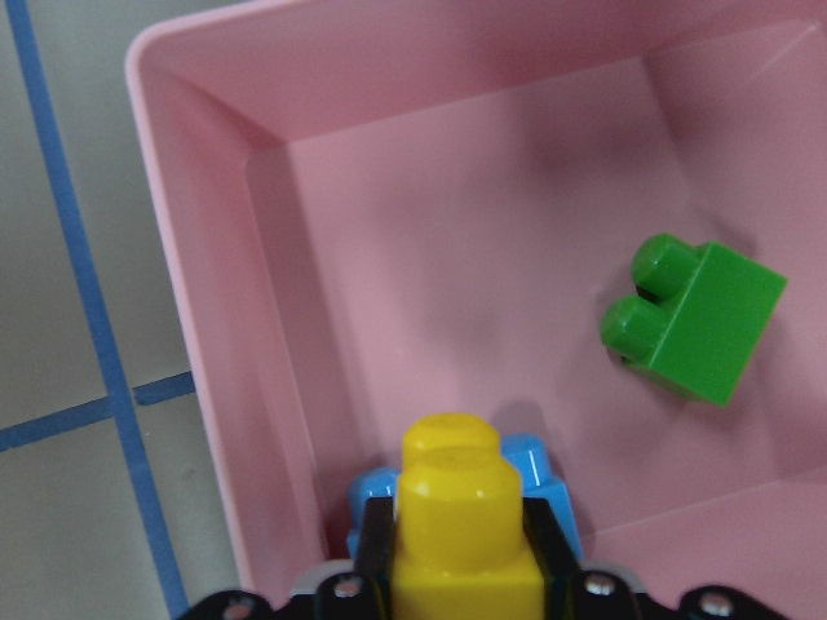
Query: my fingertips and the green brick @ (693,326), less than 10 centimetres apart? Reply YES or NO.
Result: NO
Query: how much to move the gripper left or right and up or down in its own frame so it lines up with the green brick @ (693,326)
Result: right by 10.5 centimetres and up by 4.0 centimetres
